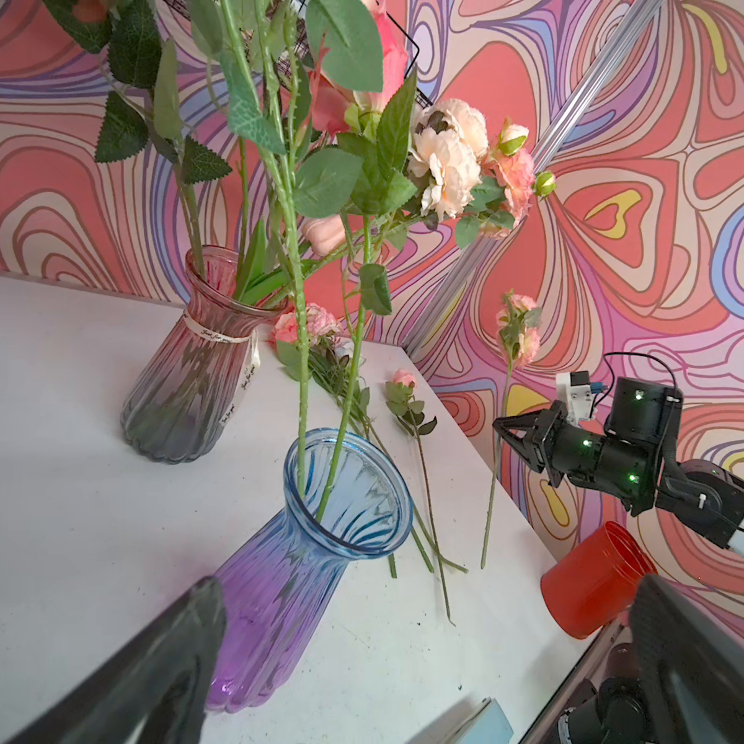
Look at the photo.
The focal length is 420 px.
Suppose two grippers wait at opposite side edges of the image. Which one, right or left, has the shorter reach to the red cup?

right

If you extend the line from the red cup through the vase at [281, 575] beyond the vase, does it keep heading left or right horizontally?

left

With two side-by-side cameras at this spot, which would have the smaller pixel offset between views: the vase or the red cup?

the red cup

